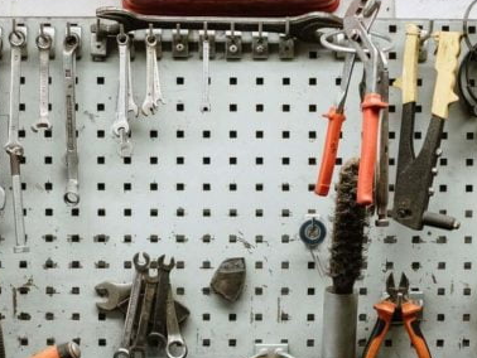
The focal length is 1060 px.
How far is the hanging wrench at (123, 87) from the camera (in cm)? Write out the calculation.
Edge pixels: (128, 37), (121, 154)
True span across the view: about 26.9 cm
Apparent span = sqrt((128 - 121)^2 + (154 - 37)^2) = 117 px
Distance from the camera = focal length * true span / apparent span = 1060 * 26.9 / 117 = 243.7 cm
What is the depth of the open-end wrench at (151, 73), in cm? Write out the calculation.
Edge pixels: (154, 31), (149, 117)
True span across the view: about 19.5 cm
Apparent span = sqrt((154 - 149)^2 + (117 - 31)^2) = 86 px
Distance from the camera = focal length * true span / apparent span = 1060 * 19.5 / 86 = 240.3 cm
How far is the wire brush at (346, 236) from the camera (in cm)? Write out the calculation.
Edge pixels: (355, 161), (344, 295)
True span across the view: about 30.2 cm
Apparent span = sqrt((355 - 344)^2 + (295 - 161)^2) = 134 px
Distance from the camera = focal length * true span / apparent span = 1060 * 30.2 / 134 = 238.9 cm
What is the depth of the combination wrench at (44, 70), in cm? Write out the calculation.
Edge pixels: (45, 23), (43, 131)
True span across the view: about 24.8 cm
Apparent span = sqrt((45 - 43)^2 + (131 - 23)^2) = 108 px
Distance from the camera = focal length * true span / apparent span = 1060 * 24.8 / 108 = 243.4 cm
